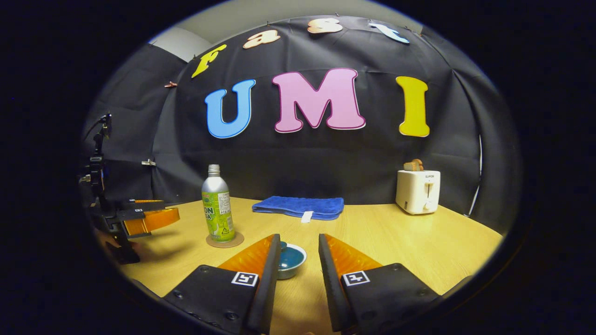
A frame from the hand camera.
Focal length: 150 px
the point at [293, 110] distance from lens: 24 inches
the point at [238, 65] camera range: 24 inches
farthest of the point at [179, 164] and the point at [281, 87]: the point at [179, 164]
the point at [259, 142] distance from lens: 27 inches
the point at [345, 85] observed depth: 20 inches
